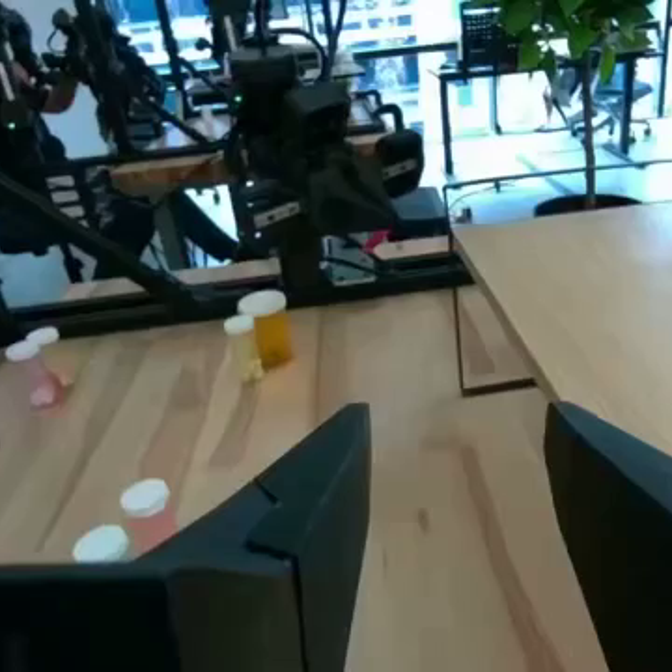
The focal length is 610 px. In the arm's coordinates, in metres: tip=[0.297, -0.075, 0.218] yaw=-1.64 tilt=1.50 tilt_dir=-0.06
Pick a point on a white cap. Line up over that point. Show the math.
White cap: at (101, 547)
Going straight down, the gripper lands: below the image
Gap right in the image ~ -0.190 m
Gap up in the image ~ 0.150 m
Image right, in the arm's axes = (cos(yaw), sin(yaw)) = (cos(-1.64), sin(-1.64)) = (-0.069, -0.998)
Image up, in the arm's axes = (-sin(yaw), cos(yaw)) = (0.998, -0.069)
Move = gap right * image right + gap up * image up = -0.190 * (-0.069, -0.998) + 0.150 * (0.998, -0.069) = (0.163, 0.179) m
New position = tip + move = (0.297, -0.075) + (0.163, 0.179) = (0.460, 0.104) m
Length of the move = sqrt(0.163**2 + 0.179**2) = 0.242 m
Lined up already (within 0.02 m)? 0.242 >= 0.02, so no
